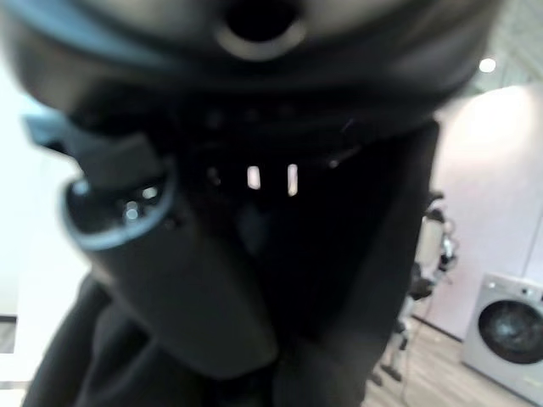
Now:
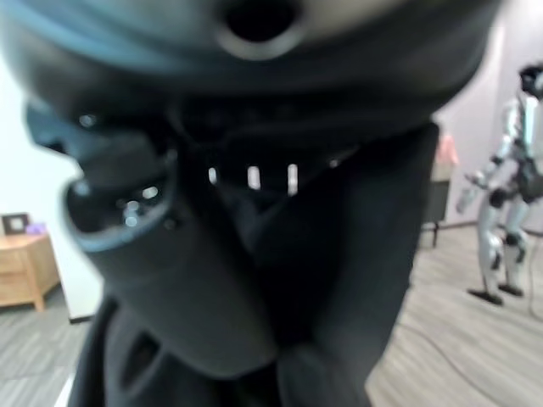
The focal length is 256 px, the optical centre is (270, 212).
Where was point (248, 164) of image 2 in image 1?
on the gripper
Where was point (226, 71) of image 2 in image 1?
on the gripper
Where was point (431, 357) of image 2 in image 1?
out of view
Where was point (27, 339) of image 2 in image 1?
out of view
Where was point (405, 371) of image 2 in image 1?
out of view
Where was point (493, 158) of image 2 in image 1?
hidden
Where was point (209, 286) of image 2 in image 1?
on the gripper
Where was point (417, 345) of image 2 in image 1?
out of view
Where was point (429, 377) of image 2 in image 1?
out of view
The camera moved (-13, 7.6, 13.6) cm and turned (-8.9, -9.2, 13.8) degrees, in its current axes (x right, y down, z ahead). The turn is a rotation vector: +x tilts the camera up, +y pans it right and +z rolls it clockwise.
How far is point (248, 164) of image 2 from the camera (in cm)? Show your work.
In image 1: it moves with the camera, so can't triangulate
Depth by eye ≈ 7.2 cm
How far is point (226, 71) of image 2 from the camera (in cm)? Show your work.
In image 1: it moves with the camera, so can't triangulate
Depth by eye ≈ 4.7 cm
